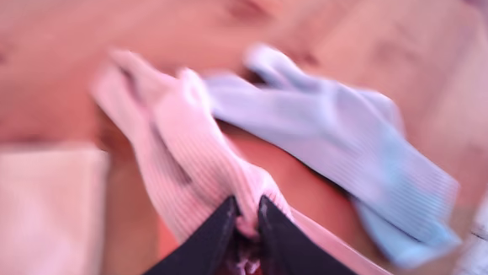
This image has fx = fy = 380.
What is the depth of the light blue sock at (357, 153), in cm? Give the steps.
Actual span ≈ 23.4 cm
Edge pixels: (246, 62), (452, 231)
Span in pixels = √((452 - 246)² + (231 - 62)²) = 266 px
Depth = focal length × actual span / span in pixels = 380 × 23.4 / 266 = 33.4 cm
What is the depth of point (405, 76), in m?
0.407
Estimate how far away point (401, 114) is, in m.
0.381
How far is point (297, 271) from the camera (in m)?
0.083
